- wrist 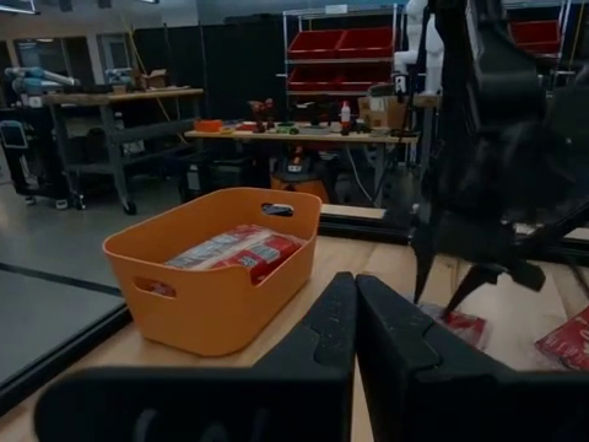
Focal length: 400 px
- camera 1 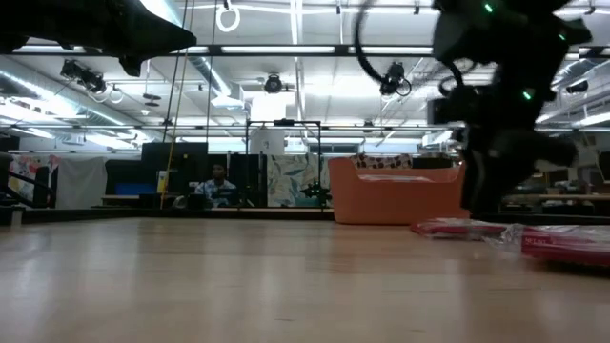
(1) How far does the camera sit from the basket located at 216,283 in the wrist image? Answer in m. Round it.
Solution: 0.4 metres.
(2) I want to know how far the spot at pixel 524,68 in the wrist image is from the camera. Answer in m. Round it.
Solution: 0.4 metres.
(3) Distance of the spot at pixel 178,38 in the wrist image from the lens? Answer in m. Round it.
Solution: 5.1 metres.
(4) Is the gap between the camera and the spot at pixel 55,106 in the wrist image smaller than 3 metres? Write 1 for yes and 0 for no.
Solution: 0
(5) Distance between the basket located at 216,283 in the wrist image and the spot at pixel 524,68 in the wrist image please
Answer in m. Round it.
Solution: 0.4 metres.
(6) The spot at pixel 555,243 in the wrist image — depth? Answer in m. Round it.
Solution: 0.7 metres.
